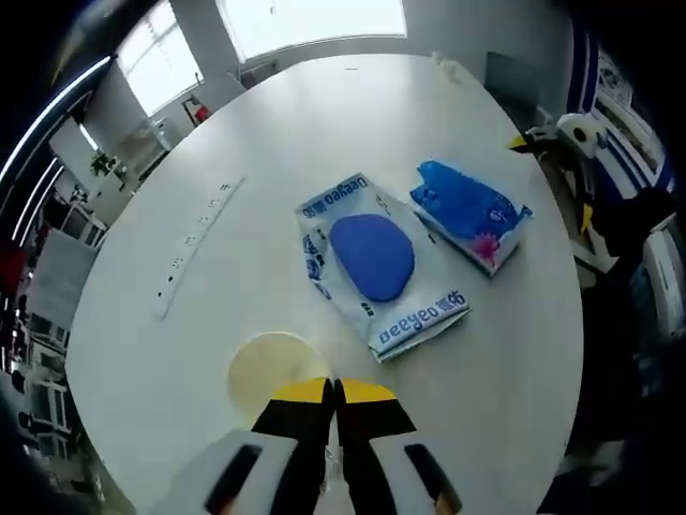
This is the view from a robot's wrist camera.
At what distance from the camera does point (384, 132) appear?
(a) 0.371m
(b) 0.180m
a

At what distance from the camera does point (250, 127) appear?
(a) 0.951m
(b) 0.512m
b

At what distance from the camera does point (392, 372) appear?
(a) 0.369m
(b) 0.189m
b

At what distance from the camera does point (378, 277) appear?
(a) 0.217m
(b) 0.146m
a

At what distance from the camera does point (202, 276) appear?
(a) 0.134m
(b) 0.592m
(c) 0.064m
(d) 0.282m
d

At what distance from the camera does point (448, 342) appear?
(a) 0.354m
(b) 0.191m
b

